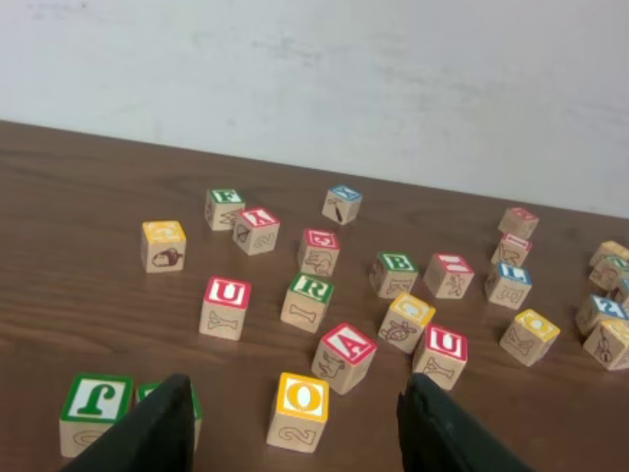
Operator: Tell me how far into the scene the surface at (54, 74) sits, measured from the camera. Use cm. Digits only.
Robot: 52.6
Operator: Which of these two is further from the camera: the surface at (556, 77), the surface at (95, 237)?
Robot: surface at (556, 77)
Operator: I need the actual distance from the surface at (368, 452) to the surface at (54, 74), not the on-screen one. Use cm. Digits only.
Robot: 52.1
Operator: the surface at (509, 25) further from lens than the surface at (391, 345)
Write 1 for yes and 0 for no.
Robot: 1
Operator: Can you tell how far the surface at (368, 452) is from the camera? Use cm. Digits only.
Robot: 28.5
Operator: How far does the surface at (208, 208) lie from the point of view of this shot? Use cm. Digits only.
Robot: 45.0
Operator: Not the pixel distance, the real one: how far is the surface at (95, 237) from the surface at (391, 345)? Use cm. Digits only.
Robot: 26.4
